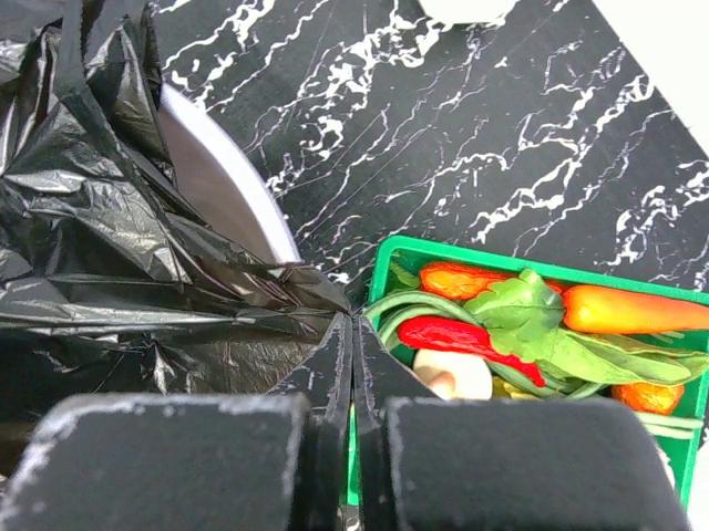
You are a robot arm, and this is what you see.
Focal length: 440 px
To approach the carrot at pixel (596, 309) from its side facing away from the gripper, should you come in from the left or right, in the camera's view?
right

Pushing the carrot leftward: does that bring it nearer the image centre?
yes

